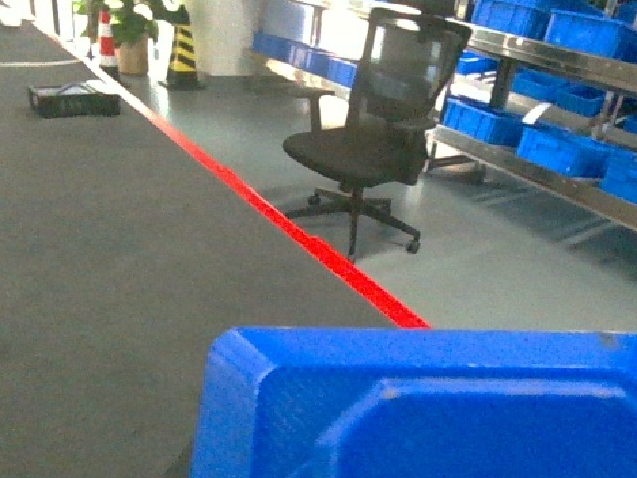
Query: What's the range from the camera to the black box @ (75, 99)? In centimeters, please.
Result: 106.6 cm
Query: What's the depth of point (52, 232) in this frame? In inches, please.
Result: 27.0 in
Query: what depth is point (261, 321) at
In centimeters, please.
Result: 57.9 cm
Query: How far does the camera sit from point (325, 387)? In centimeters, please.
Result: 6.2 cm
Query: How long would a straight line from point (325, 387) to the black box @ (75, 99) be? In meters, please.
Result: 1.136 m
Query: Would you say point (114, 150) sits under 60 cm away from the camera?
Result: no
